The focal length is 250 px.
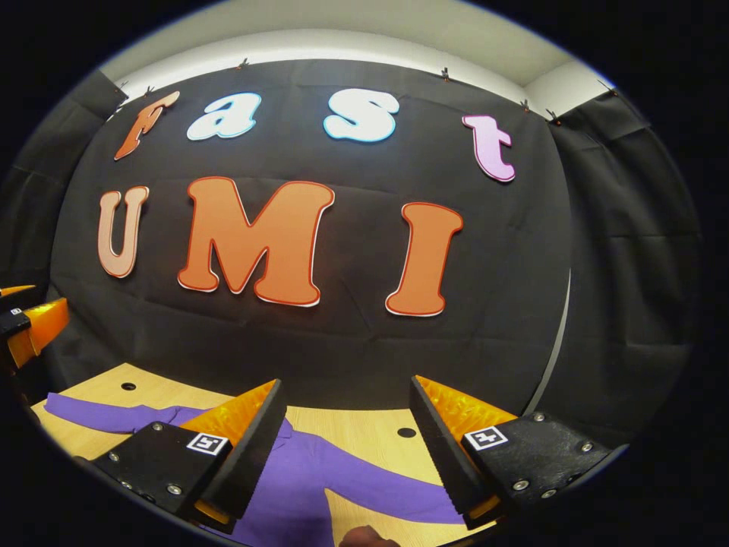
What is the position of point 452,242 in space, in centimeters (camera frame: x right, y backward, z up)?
(22.2, -57.8, 8.7)

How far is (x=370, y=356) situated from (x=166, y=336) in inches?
23.07

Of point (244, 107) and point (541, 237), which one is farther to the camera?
point (541, 237)

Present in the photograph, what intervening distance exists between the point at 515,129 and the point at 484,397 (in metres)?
1.06

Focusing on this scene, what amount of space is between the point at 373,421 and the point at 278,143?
0.89 m

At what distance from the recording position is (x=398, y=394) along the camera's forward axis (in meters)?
0.66

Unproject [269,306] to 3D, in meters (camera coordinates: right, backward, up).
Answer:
(-0.219, -0.531, -0.087)

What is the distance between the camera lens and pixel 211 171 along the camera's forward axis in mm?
451

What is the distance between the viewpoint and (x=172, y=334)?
1.651 ft

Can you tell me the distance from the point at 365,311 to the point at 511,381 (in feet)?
2.07

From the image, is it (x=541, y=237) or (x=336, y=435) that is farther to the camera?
(x=541, y=237)

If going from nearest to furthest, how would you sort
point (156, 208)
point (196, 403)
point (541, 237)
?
1. point (156, 208)
2. point (196, 403)
3. point (541, 237)

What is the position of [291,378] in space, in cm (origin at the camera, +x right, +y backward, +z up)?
(-19.7, -59.3, -33.0)

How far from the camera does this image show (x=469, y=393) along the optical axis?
0.69 metres

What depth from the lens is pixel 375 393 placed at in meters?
0.65

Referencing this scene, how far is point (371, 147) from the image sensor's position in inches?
20.05

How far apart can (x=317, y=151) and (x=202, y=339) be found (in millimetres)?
617

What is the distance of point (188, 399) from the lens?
488 mm

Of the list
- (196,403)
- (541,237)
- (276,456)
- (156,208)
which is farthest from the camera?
(541,237)

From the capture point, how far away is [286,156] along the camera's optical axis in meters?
0.48

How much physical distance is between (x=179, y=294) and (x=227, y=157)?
40.6 cm

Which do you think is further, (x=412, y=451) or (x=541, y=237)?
(x=541, y=237)

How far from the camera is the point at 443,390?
113mm
